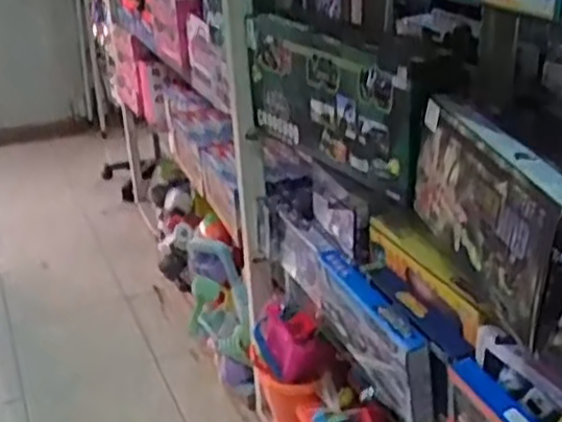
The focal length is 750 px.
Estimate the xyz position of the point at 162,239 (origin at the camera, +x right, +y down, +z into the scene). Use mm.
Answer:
(-408, 99, 2593)

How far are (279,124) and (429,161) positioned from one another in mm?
445

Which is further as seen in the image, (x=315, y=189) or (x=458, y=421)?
(x=315, y=189)

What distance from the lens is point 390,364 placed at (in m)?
1.234

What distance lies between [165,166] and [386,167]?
5.630 ft

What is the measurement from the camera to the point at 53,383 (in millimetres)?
2142

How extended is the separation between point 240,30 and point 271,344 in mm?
713

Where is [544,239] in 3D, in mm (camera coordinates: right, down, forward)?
(302, 33, 842)

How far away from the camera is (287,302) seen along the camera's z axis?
5.694ft

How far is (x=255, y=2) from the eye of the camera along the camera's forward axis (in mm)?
1583

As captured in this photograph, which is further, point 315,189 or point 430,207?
point 315,189

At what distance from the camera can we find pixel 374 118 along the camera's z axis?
1.295m

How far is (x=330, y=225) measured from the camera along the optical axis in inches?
62.79

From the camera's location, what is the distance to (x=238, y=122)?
1.702 meters

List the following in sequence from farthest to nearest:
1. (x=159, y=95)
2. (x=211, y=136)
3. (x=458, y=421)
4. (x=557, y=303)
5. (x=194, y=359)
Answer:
(x=159, y=95), (x=194, y=359), (x=211, y=136), (x=458, y=421), (x=557, y=303)

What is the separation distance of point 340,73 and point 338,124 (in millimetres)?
96

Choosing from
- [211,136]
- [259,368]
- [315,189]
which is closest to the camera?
[315,189]

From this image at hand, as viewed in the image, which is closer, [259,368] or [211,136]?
[259,368]

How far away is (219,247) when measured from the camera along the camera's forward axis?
2.185m

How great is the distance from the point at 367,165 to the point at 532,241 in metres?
0.507

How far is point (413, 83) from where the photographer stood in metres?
1.190

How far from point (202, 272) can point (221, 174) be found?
0.320 meters

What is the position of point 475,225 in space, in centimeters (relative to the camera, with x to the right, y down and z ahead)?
(26.9, 1.9, 102.0)
